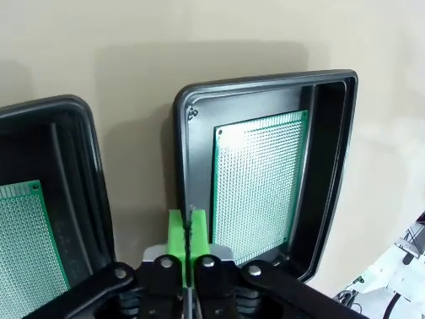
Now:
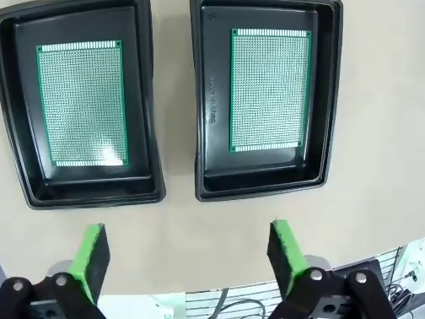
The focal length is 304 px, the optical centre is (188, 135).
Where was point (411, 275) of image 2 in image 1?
[358, 280]
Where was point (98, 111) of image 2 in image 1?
[29, 281]
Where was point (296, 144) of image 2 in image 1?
[281, 241]
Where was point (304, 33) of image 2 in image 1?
[300, 114]
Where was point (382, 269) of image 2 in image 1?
hidden
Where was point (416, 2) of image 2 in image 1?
[395, 45]
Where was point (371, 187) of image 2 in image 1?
[342, 244]
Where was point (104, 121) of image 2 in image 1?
[42, 290]
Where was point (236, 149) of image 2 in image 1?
hidden
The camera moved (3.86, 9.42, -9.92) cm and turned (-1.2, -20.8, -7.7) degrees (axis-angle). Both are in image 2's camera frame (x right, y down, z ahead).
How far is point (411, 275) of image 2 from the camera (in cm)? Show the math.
Match in image 1: (358, 280)
Lens distortion: too large to triangulate
Estimated depth ≈ 60.6 cm
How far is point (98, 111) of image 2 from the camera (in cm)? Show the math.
Match in image 1: (29, 281)
Lens distortion: too large to triangulate
Estimated depth ≈ 27.2 cm
